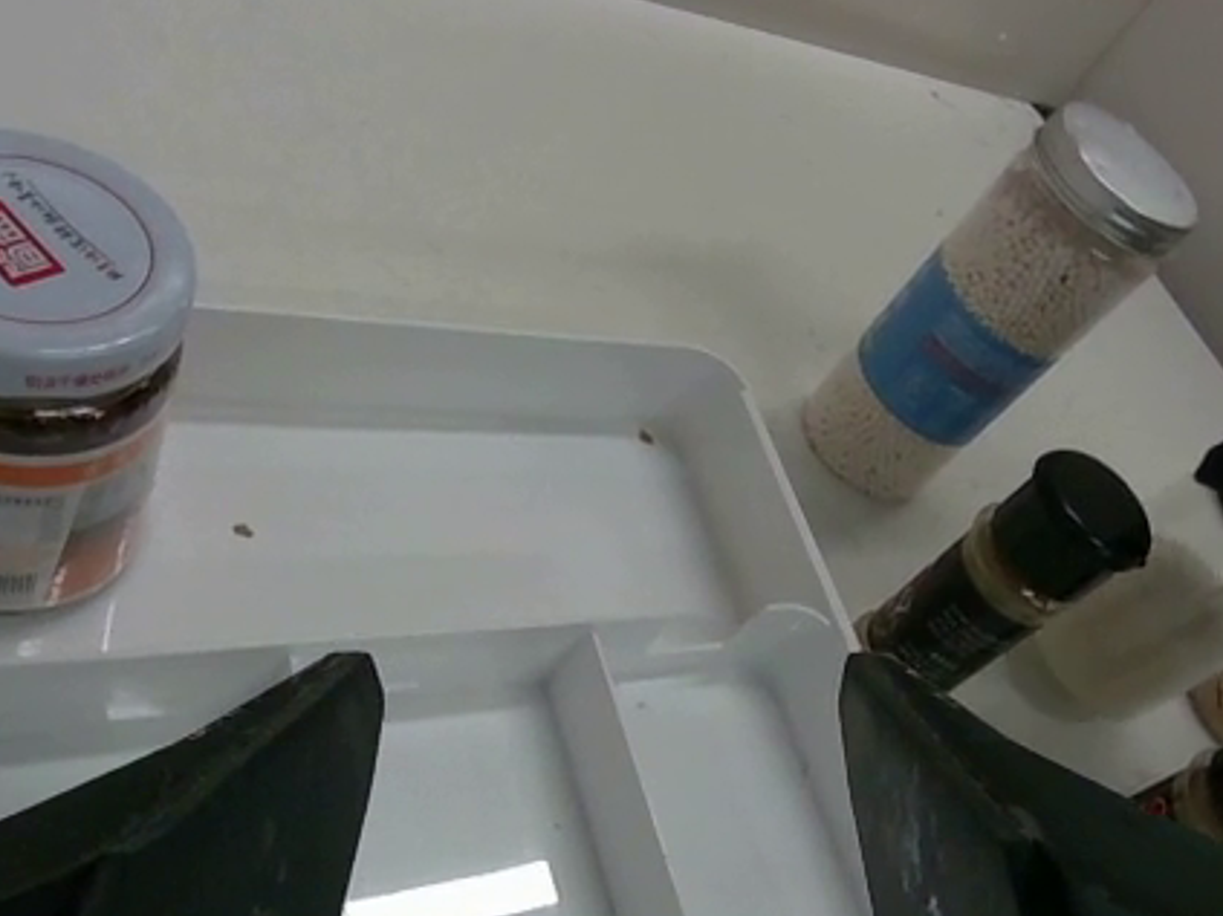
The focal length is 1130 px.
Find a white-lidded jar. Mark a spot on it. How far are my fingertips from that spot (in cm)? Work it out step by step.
Where the fingertips would meet: pixel (605, 679), depth ≈ 14.9 cm
White-lidded jar: pixel (15, 275), depth ≈ 20.8 cm
Forward = object depth - fingertip depth = 20.8 - 14.9 = 5.9 cm
Right of the fingertips ≈ -11.1 cm
Down from the fingertips ≈ -6.8 cm
Straight-line distance = √(forward² + right² + down²) = √(5.9² + (-11.1)² + (-6.8)²) = 14.3 cm
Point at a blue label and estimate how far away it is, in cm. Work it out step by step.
Position in the image: (941, 371)
Edge pixels: (888, 308), (998, 415)
Size in pixels = √((998 - 888)² + (415 - 308)²) = 153 px
Physical size ≈ 5.5 cm
Distance from the camera = focal length · physical size / size in pixels = 1130 · 5.5 / 153 = 40.6 cm
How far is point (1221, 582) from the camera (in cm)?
35.7
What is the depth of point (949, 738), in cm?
10.7
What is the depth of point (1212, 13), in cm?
73.8
